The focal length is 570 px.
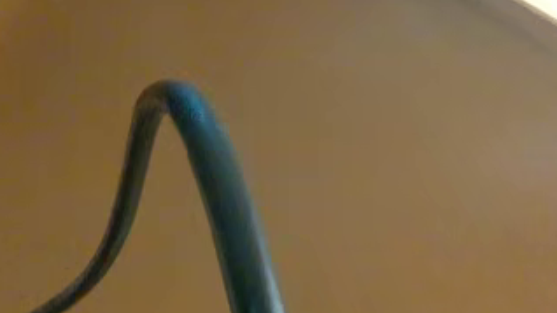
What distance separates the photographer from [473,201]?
0.430 m

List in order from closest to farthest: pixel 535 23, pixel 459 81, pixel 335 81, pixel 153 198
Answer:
pixel 535 23, pixel 459 81, pixel 335 81, pixel 153 198

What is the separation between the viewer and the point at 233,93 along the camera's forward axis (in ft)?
1.606

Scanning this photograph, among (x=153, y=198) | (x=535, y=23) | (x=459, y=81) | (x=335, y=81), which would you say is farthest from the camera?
(x=153, y=198)

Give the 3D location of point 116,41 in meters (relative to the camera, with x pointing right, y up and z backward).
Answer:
(-0.144, 0.102, -0.523)

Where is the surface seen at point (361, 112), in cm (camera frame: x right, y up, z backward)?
(6.7, 3.4, -45.8)

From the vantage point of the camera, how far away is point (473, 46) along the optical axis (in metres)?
0.434

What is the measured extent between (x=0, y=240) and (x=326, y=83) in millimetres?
349

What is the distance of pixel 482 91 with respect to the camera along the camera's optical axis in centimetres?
43.1

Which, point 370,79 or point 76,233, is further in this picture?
point 76,233

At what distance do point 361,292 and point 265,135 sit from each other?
0.500 feet

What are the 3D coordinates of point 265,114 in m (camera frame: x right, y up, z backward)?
(-0.010, 0.034, -0.481)

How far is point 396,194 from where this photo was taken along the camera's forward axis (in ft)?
1.466

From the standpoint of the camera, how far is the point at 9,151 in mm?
552

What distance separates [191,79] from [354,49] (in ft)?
0.466

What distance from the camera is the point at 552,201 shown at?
413 millimetres

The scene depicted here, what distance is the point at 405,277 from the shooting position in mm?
442

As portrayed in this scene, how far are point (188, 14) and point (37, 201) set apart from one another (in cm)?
22.6

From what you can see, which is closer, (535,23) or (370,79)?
(535,23)

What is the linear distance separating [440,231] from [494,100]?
10.7 cm

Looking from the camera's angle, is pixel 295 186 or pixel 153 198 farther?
pixel 153 198

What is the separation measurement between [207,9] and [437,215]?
258 mm

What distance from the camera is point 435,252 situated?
1.431 feet
